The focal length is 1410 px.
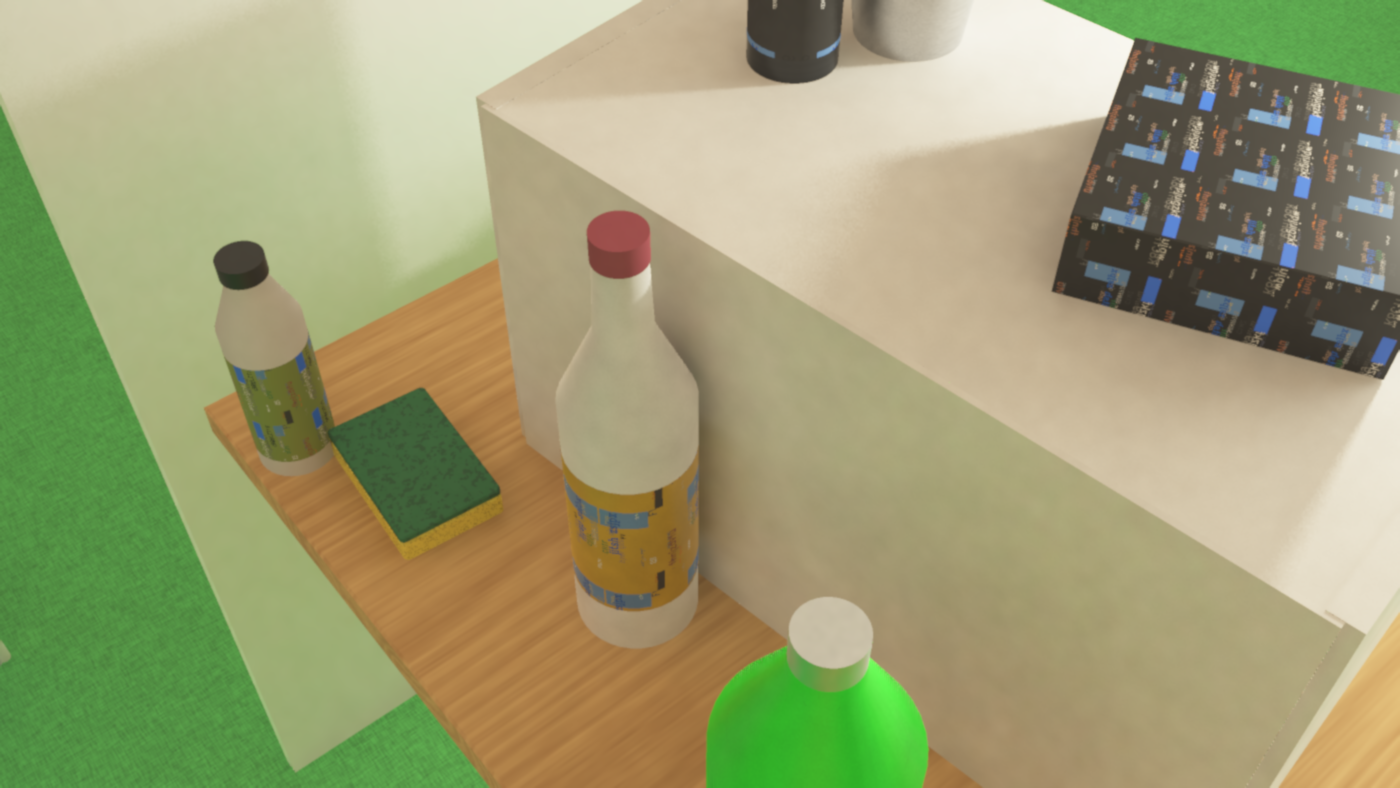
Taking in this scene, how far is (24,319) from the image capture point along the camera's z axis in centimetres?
222.2

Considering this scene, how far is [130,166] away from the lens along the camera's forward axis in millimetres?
1076

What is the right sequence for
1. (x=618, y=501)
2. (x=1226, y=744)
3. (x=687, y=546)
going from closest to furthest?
1. (x=1226, y=744)
2. (x=618, y=501)
3. (x=687, y=546)

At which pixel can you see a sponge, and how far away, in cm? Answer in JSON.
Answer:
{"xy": [415, 472], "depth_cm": 92.2}

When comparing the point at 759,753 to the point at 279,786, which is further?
the point at 279,786

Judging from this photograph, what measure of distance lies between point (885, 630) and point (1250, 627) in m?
0.239

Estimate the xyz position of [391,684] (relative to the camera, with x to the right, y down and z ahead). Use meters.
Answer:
(-0.376, 0.354, 1.721)

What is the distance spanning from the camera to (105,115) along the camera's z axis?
103.8cm

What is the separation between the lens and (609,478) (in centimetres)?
74.2

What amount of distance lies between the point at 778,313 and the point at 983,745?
27.5 cm

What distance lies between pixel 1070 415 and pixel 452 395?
1.686 ft

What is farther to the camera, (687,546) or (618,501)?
(687,546)

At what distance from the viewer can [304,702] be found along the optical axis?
1.626m

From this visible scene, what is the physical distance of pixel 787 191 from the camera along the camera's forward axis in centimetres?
71.8

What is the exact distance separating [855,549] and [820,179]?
19.6 centimetres

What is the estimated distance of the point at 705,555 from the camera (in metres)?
0.879

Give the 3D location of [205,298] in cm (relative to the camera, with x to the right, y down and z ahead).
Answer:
(-41.9, -8.1, 119.6)

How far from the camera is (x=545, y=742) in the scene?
0.818m
